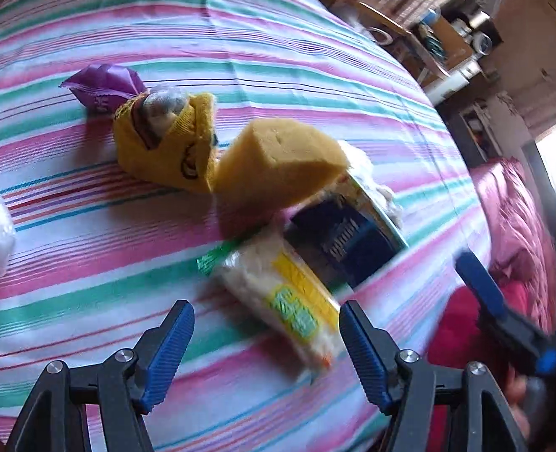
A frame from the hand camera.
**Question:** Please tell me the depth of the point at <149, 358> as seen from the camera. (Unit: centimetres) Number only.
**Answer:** 6.8

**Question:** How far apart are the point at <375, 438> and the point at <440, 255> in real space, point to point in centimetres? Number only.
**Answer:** 23.5

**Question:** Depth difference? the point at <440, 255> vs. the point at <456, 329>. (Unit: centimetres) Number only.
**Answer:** 8.5

